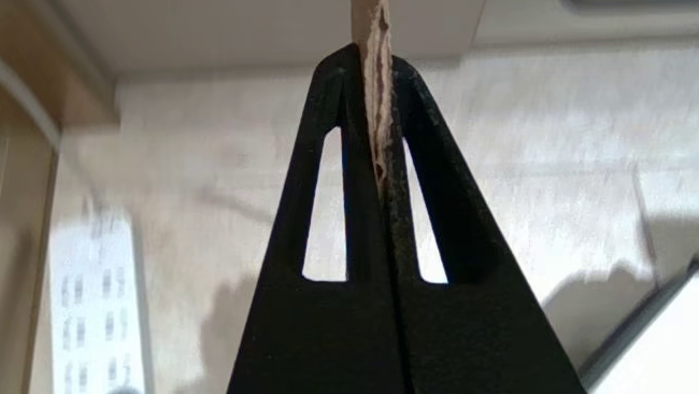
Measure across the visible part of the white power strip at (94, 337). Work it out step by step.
True size ~ 9.3 cm
Edge pixels: (52, 342), (144, 333)
Size in pixels = sqrt((144 - 52)**2 + (342 - 333)**2) = 92 px
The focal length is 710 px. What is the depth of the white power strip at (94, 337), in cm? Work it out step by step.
Distance = focal length * true size / size in pixels = 710 * 9.3 / 92 = 71.8 cm
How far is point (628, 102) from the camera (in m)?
0.789
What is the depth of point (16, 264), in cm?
71.8
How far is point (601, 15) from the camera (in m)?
0.790
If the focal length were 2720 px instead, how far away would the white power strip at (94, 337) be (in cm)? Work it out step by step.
Distance = focal length * true size / size in pixels = 2720 * 9.3 / 92 = 275.0 cm
